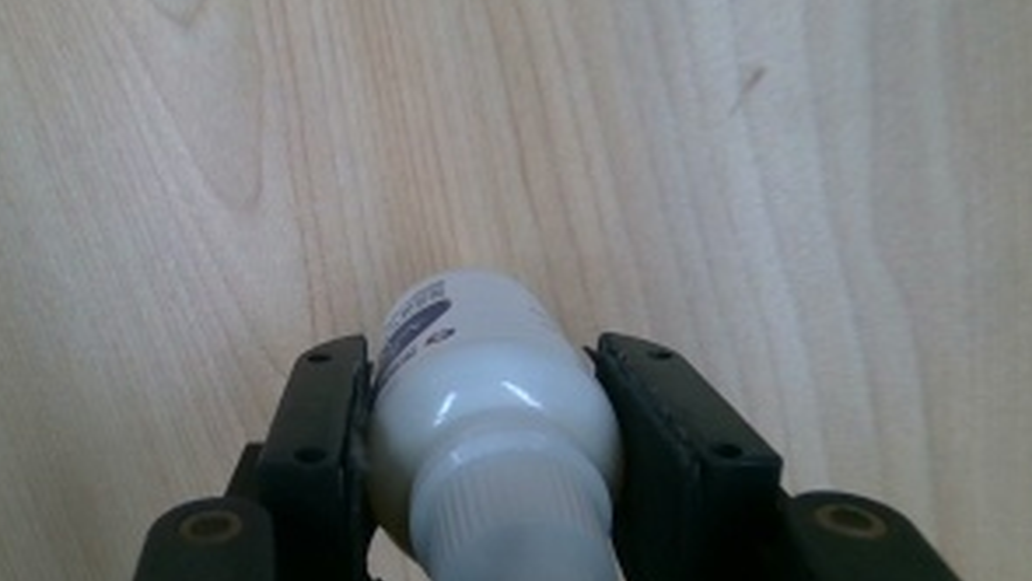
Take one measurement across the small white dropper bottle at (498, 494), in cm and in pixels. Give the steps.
Physical span ~ 2.5 cm
Opposite edges: (374, 491), (612, 498)
Span in pixels = sqrt((612 - 374)**2 + (498 - 491)**2) = 238 px
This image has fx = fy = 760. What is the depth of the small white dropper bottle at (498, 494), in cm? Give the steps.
Depth = focal length * physical span / span in pixels = 760 * 2.5 / 238 = 8.0 cm
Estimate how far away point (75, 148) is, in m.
0.15
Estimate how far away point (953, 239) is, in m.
0.15
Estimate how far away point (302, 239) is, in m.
0.15
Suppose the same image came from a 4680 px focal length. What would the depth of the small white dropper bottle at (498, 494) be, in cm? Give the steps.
Depth = focal length * physical span / span in pixels = 4680 * 2.5 / 238 = 49.2 cm
